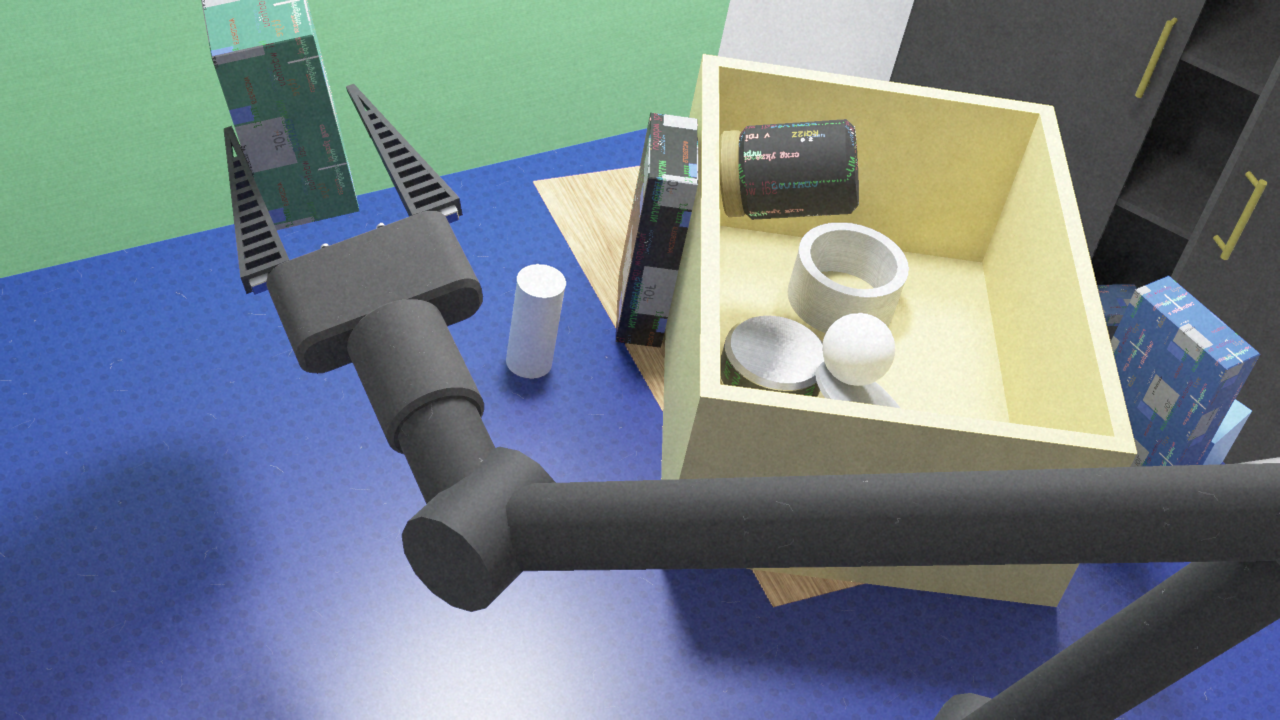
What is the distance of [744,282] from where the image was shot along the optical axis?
1489mm

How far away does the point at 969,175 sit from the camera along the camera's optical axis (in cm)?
149.2

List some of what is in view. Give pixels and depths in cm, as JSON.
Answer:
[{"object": "jar", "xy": [789, 170], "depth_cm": 131.2}]

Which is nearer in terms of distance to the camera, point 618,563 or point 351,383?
point 618,563

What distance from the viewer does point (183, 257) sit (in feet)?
4.620

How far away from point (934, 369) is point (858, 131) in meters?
0.212

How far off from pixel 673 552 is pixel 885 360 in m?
0.525

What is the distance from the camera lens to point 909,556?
32.35 inches

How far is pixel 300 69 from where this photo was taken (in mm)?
1013

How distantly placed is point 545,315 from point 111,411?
1.084 ft

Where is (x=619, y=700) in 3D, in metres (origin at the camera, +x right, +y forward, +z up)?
(-0.014, 1.165, -0.230)

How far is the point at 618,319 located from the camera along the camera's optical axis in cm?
141.0

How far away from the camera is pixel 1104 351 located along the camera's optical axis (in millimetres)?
1238

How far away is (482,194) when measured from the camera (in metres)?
1.525

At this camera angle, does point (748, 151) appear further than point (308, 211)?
Yes

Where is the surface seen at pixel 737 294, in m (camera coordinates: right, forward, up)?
(0.083, 1.476, 0.056)

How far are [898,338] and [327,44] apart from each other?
61.9 centimetres

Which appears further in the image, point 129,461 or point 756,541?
point 129,461
